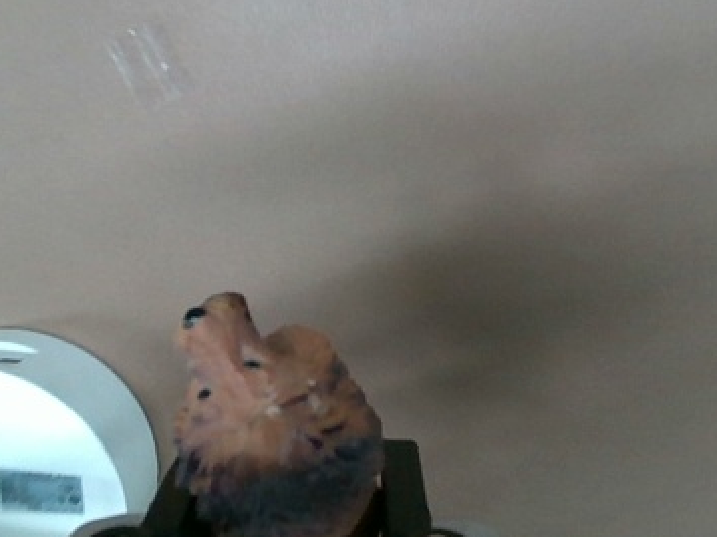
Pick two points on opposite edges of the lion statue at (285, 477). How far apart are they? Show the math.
Real size ≈ 3.6 cm
Edge pixels: (178, 477), (381, 477)
Apparent size = 381 − 178 = 203 px
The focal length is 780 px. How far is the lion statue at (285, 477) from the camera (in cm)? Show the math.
Distance = focal length × real size ÷ apparent size = 780 × 3.6 ÷ 203 = 13.8 cm
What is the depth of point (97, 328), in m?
0.32
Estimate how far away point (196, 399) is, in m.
0.14
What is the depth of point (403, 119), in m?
0.29
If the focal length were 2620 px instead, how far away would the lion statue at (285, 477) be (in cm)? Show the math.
Distance = focal length × real size ÷ apparent size = 2620 × 3.6 ÷ 203 = 46.5 cm
